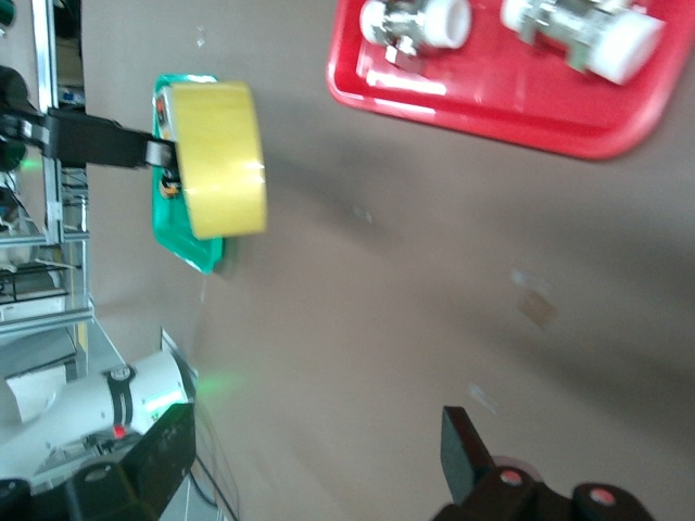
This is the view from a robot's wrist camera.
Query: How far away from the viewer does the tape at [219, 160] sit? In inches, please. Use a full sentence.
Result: The tape at [219, 160] is at a depth of 11.6 in.
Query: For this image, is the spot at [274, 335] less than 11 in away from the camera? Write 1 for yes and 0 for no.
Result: 0
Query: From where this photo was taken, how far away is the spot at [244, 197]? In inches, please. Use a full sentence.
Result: The spot at [244, 197] has a depth from the camera of 12.1 in.
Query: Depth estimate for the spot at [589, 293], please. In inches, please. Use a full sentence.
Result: The depth of the spot at [589, 293] is 13.5 in.
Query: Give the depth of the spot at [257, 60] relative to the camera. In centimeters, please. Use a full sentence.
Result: From the lens, the spot at [257, 60] is about 61.8 cm away.
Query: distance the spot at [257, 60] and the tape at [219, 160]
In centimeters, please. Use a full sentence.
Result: The estimated distance from the tape at [219, 160] to the spot at [257, 60] is 39.6 cm.
